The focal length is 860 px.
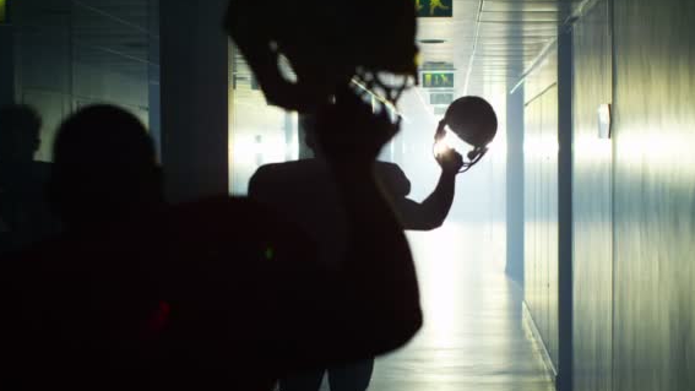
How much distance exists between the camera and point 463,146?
110ft

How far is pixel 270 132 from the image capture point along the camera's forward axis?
8203 millimetres

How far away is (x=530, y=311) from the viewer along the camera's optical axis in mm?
10050

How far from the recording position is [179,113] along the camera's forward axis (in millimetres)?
3810

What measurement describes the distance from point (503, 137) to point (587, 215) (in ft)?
34.7

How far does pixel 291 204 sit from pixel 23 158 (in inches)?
35.9

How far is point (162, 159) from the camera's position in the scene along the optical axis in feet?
12.1

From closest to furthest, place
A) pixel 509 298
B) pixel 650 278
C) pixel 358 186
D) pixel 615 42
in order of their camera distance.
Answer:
pixel 358 186 → pixel 650 278 → pixel 615 42 → pixel 509 298

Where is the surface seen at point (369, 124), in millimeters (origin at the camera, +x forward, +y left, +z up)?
(1031, -26, 85)

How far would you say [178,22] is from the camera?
3691 millimetres

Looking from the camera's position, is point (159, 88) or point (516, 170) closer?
point (159, 88)

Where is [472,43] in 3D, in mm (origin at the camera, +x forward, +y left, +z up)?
(8350, -1216, 1478)

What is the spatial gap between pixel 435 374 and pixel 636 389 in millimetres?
3951

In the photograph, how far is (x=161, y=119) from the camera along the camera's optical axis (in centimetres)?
373

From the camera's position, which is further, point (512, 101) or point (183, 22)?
point (512, 101)

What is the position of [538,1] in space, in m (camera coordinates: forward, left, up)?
(5.88, -1.31, 1.33)

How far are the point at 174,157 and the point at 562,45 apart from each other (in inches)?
170

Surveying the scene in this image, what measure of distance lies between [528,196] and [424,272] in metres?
5.04

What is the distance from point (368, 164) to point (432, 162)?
33.6m

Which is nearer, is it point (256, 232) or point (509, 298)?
point (256, 232)

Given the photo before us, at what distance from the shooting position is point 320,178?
8.04 feet

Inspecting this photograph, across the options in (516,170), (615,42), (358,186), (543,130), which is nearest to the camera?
(358,186)

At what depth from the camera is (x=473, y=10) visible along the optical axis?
6403 millimetres
